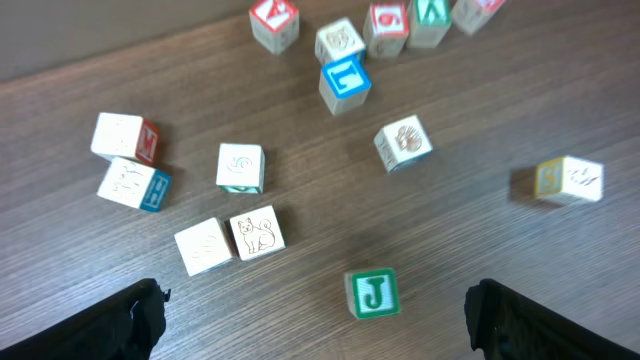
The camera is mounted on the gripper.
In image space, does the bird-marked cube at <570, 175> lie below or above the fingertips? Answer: above
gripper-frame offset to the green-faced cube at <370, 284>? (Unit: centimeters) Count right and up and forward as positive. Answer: [3.3, -8.6, 9.4]
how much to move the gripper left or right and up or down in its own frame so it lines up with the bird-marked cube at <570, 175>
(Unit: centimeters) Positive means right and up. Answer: [19.1, -3.3]
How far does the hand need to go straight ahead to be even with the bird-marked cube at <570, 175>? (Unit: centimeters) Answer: 15.3
